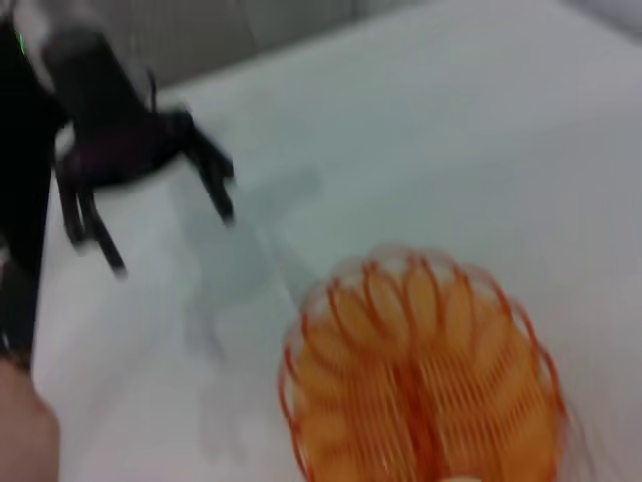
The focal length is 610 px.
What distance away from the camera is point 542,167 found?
1.676 feet

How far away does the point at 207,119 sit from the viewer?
0.682m

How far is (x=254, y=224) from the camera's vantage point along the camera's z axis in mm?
530

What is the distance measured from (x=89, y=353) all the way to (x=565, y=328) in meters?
0.337

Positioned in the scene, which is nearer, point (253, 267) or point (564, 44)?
point (253, 267)

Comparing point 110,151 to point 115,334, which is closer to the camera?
point 110,151

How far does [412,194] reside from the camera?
517mm

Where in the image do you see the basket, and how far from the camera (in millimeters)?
(421,382), 345 millimeters

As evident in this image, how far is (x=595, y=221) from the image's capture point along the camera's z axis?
454 millimetres

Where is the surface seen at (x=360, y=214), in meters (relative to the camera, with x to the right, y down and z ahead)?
(0.028, -0.024, 0.512)

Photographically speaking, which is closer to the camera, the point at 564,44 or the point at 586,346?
the point at 586,346

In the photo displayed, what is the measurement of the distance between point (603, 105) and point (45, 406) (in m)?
0.522

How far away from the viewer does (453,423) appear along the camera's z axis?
1.065ft

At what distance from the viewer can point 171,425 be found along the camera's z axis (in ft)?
1.296

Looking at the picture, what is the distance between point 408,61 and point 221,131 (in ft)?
0.738

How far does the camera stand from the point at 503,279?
0.430 meters

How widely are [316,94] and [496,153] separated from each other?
0.749 ft

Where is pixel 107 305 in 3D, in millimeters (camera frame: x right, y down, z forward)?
(-177, 51, 491)
